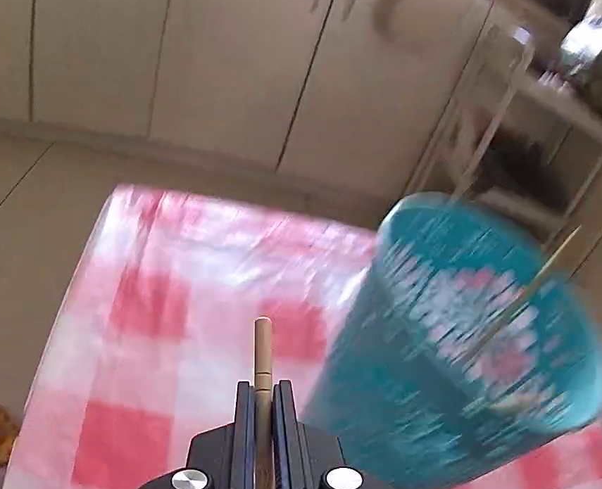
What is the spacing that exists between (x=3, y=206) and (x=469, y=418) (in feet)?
3.775

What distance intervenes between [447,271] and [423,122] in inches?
40.58

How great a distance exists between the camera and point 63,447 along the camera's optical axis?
20.8cm

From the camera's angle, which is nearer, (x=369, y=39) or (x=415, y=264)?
(x=415, y=264)

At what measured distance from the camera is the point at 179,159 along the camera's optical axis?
4.100ft

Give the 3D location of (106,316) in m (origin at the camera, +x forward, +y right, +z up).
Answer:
(0.286, -0.139, -0.051)

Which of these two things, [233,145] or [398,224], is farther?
[233,145]

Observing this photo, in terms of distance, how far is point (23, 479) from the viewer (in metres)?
0.181

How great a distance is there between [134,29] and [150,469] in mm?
1082

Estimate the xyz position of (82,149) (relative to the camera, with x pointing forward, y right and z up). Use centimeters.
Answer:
(118.7, -65.7, 30.5)

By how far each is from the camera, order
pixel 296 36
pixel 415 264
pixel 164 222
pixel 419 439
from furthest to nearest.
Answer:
1. pixel 296 36
2. pixel 164 222
3. pixel 415 264
4. pixel 419 439

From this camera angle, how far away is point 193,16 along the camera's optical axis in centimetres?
96.5

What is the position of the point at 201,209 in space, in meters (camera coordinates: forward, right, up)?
(0.411, -0.095, 0.035)

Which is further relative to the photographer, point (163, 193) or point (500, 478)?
point (163, 193)

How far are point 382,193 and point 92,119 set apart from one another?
0.908 m

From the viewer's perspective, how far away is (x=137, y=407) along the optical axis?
24.8 centimetres

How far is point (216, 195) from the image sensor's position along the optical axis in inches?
47.94

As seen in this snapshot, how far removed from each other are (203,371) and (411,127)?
3.491ft

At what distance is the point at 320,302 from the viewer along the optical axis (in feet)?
1.231

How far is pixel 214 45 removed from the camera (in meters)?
1.021

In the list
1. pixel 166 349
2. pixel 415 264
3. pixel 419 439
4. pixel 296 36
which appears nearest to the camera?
pixel 419 439

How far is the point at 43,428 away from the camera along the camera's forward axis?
20.9 cm

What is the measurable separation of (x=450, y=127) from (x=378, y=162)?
24.5 centimetres
